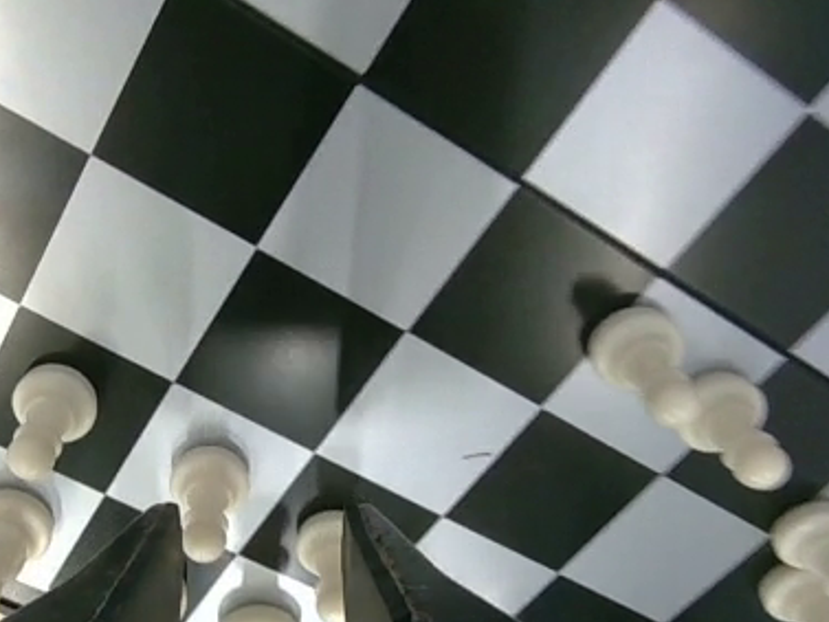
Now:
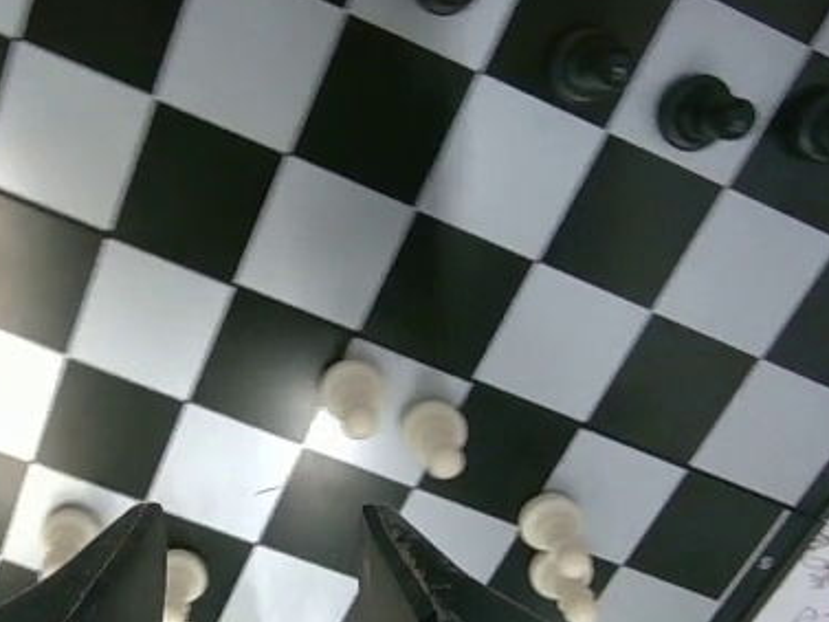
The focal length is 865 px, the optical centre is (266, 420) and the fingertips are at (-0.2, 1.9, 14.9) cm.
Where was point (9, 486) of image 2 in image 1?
[138, 409]
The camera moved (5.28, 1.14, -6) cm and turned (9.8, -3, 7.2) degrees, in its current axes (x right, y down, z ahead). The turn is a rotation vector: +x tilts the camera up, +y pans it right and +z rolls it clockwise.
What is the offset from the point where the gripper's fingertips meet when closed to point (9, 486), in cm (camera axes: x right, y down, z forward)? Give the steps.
Same point in image 1: (138, 409)
Lens distortion: small
Corrected for the turn = (138, 409) rotated by (-9.8, 3, -7.2) degrees = (191, 571)
Shift in x = 191 - 9 = 182 px
Pixels from centre = 191 - 266 = -75 px
Depth = (focal length * move right - pixels from centre * move ahead) / shift = (865 * 5.28 - (-75) * (-6)) / 182 = (4567.2 - 450) / 182 = 4117.2 / 182 = 22.6 cm
Right of the camera = (x - centre x) * depth / focal length = (9 - 266) * 22.6 / 865 = -6.7 cm
Down from the camera = (y - centre y) * depth / focal length = (486 - 420) * 22.6 / 865 = 1.7 cm
Offset = (right, down, depth) - fingertips = (-6.7, 1.7, 22.6) - (-0.2, 1.9, 14.9) = (-6.5, -0.2, 7.7) cm
Is that point where the fingertips would close? no
